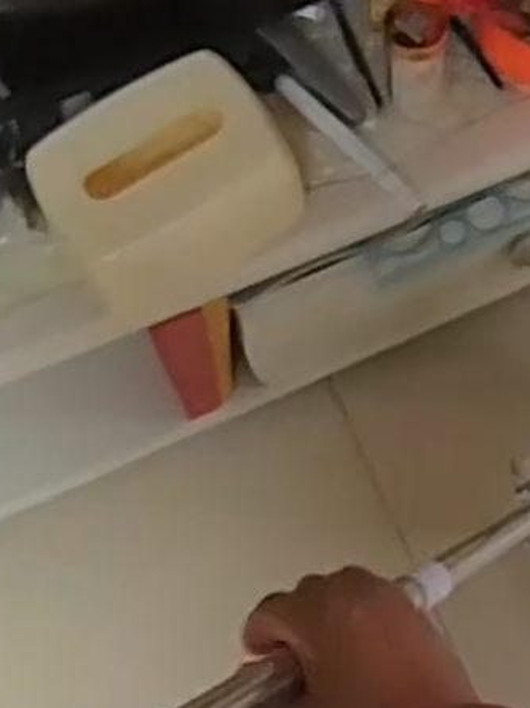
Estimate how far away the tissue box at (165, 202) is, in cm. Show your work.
Endpoints: (62, 246), (269, 113)
True size ≈ 17.5 cm
Size in pixels = √((269 − 62)² + (246 − 113)²) = 246 px
Focal length ≈ 1120 px
Distance from the camera = focal length × true size / size in pixels = 1120 × 17.5 / 246 = 79.7 cm
